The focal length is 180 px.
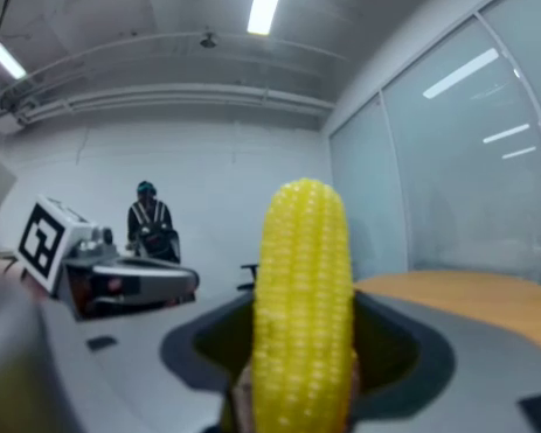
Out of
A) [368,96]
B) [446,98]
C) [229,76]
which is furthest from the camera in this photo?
[229,76]

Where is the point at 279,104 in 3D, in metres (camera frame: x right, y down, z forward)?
(0.083, -1.482, 2.089)

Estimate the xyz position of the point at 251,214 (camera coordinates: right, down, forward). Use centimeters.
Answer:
(-25.1, -3.1, 236.8)

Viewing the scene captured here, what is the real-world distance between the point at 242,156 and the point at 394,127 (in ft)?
6.22

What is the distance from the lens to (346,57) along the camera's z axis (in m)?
1.52

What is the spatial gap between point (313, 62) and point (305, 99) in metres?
0.76

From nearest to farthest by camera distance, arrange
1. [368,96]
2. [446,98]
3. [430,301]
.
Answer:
[430,301] → [446,98] → [368,96]

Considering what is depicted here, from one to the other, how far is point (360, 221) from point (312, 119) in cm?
186.5

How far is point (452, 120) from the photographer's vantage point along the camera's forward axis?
2.215 ft

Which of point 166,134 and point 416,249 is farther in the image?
point 166,134

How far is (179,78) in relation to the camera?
6.933 feet

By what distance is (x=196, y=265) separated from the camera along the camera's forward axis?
88.37 inches

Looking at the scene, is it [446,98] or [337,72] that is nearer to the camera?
[446,98]

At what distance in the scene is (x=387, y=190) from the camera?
4.489 feet

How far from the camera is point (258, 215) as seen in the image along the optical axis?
2377mm

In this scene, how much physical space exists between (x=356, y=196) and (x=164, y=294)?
2014 millimetres

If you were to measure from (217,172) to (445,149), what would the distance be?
8.016ft

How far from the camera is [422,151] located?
957mm

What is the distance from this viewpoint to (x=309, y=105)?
7.017 ft

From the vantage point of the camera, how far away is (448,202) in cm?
80.1

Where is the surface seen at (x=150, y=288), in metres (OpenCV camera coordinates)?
(-0.100, 0.059, 0.130)

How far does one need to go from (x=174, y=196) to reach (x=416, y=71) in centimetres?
291.9

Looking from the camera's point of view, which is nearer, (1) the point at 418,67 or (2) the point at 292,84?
(1) the point at 418,67
